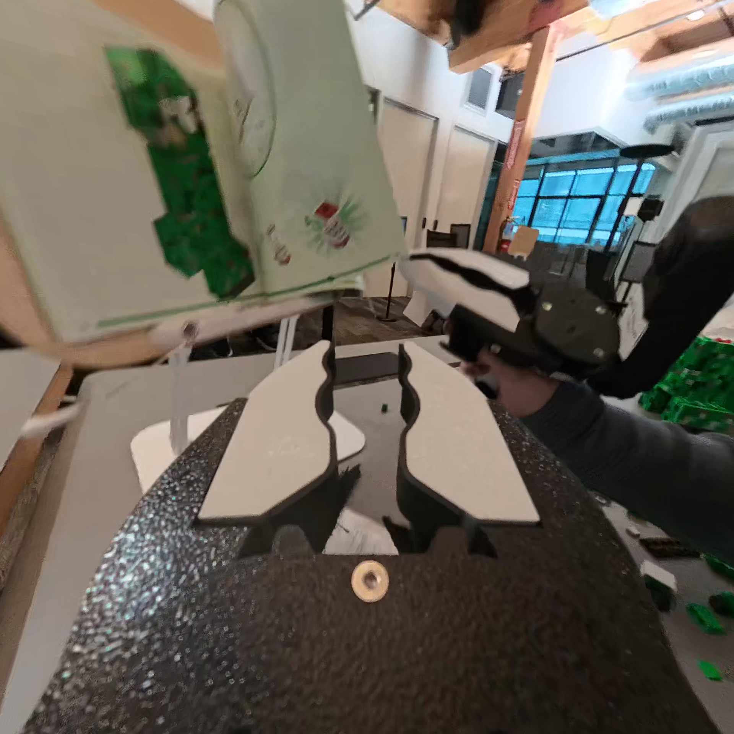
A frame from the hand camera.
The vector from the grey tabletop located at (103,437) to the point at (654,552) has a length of 22.3 in.
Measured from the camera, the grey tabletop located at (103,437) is 13.5 in away.
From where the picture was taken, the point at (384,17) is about 128.9 in away.
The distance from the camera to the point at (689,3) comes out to 121.1 in.
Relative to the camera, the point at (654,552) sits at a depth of 11.1 in.
